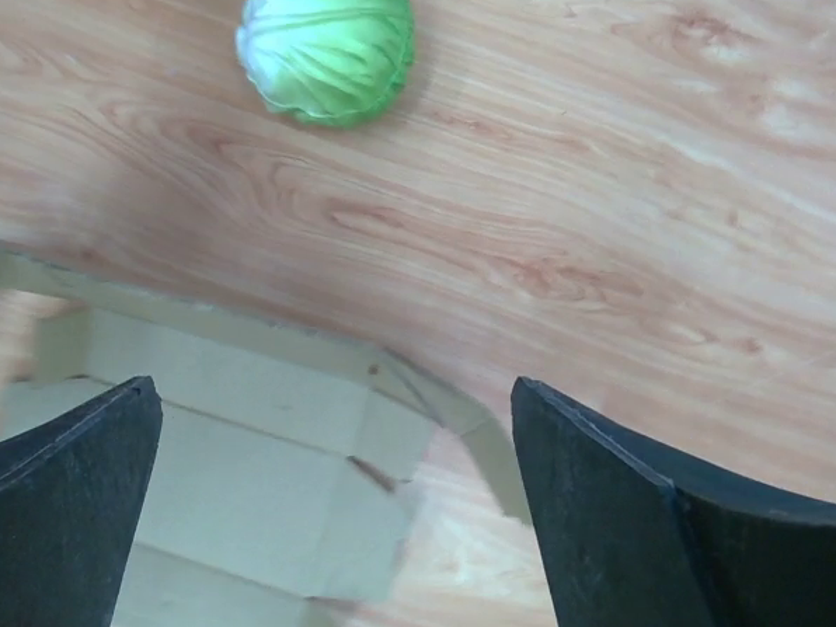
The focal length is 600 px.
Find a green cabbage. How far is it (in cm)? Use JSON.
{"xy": [326, 49], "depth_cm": 30.8}
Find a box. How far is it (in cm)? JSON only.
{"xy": [226, 427], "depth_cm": 38.1}
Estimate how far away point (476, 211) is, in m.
0.39
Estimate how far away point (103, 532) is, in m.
0.12
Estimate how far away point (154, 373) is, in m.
0.38
